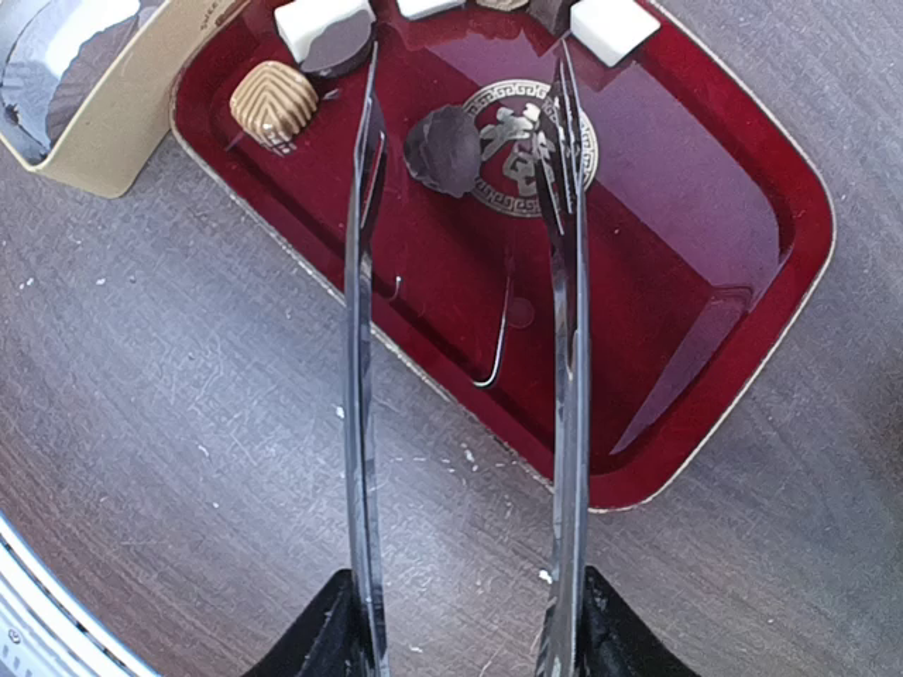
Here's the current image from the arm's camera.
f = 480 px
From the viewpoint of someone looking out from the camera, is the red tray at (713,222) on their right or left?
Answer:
Right.
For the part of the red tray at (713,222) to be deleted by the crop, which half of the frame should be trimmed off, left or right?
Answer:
Right.
